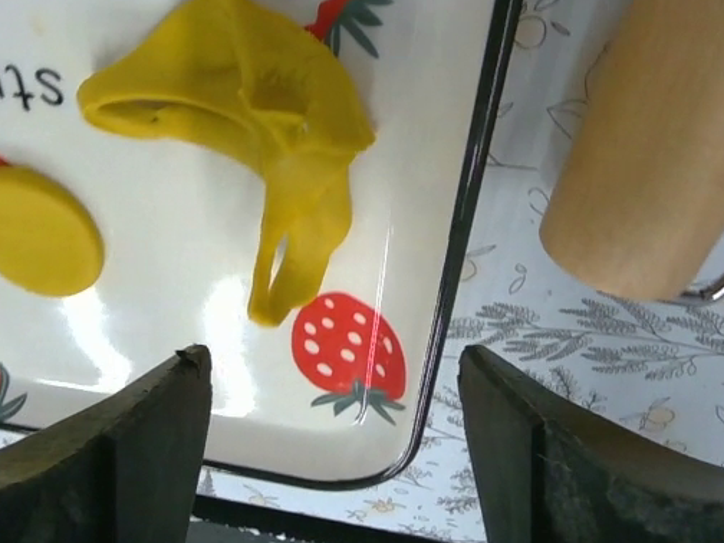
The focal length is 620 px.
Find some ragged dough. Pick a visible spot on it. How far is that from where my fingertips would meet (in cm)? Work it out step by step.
Where the fingertips would meet: at (334, 358), depth: about 14.9 cm
Ragged dough: at (227, 89), depth: about 16.4 cm
Ahead = object depth - fingertip depth = 16.4 - 14.9 = 1.5 cm
Right of the fingertips: about -2.8 cm
Down from the fingertips: about -6.9 cm
Distance = sqrt(ahead^2 + right^2 + down^2) = sqrt(1.5^2 + (-2.8)^2 + (-6.9)^2) = 7.6 cm
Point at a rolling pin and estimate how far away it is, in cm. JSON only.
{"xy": [700, 89], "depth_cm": 11.9}
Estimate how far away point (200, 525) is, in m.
0.338
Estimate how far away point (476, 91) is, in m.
0.157
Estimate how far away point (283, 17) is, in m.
0.157
